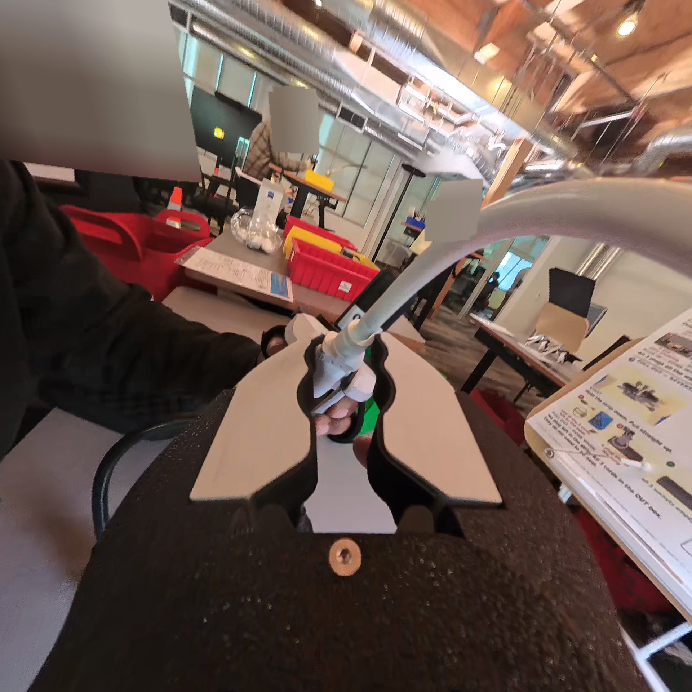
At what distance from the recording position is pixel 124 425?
0.346 metres

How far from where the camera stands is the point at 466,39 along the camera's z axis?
130.30 inches

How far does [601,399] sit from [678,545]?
0.557 ft

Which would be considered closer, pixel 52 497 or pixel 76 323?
pixel 52 497

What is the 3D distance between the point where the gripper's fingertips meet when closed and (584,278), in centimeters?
206.7

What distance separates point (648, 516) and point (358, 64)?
616.2cm

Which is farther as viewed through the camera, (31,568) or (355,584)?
(31,568)

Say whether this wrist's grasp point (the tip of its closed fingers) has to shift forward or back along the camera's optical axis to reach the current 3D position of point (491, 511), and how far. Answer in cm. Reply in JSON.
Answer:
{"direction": "back", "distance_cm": 8.5}

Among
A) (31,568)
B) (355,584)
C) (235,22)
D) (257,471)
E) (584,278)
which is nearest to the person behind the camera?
(355,584)

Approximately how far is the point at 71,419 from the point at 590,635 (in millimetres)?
468

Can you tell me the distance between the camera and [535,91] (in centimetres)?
346.6

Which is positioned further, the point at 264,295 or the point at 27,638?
the point at 264,295

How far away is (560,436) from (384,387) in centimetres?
43.7

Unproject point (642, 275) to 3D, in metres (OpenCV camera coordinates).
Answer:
(4.025, -0.952, 3.942)

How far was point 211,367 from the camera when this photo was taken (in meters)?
0.349

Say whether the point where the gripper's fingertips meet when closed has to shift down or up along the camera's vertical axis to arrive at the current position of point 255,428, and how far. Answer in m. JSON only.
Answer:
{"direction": "down", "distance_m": 0.030}

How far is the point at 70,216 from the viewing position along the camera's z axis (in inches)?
25.89

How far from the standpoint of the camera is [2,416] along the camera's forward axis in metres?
0.274

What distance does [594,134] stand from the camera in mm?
3664

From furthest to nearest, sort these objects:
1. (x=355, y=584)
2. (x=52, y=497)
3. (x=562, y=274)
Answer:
(x=562, y=274) → (x=52, y=497) → (x=355, y=584)

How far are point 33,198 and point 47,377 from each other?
199 mm

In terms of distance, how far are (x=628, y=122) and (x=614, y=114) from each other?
1.387 ft

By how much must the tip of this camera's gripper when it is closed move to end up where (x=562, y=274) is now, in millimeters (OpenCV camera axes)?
(1332, -433, 1646)

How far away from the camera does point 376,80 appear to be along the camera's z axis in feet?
15.113

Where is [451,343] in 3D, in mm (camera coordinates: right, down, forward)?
(1556, -40, 4271)

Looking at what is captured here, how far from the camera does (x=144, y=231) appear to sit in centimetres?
104.0

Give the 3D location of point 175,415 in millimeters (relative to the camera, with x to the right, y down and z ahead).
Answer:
(-220, 90, 375)
